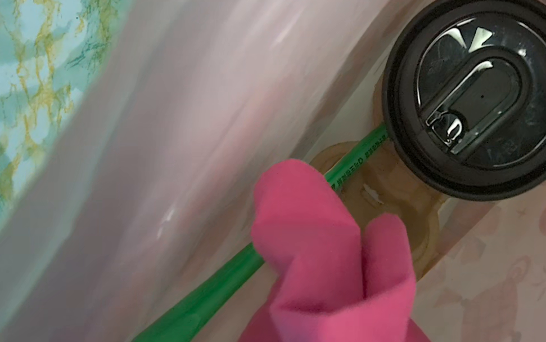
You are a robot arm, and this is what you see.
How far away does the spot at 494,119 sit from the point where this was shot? 0.137 meters
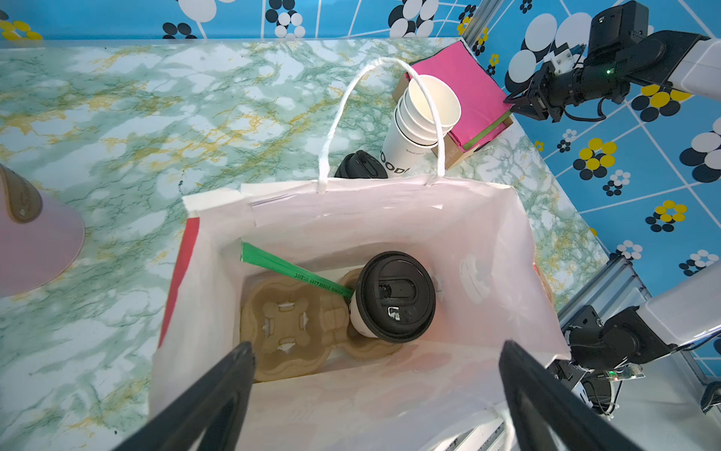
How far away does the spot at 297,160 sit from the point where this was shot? 0.434 meters
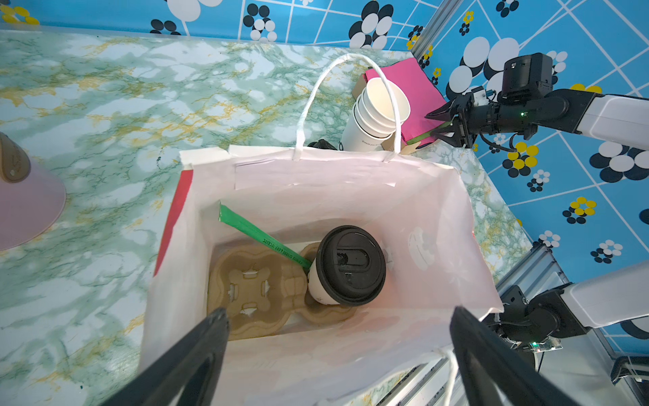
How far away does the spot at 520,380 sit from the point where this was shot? 0.061 meters
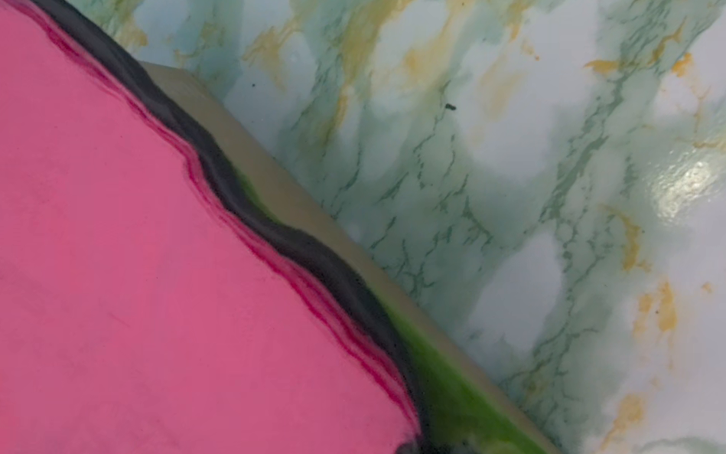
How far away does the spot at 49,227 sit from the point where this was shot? 0.172 meters
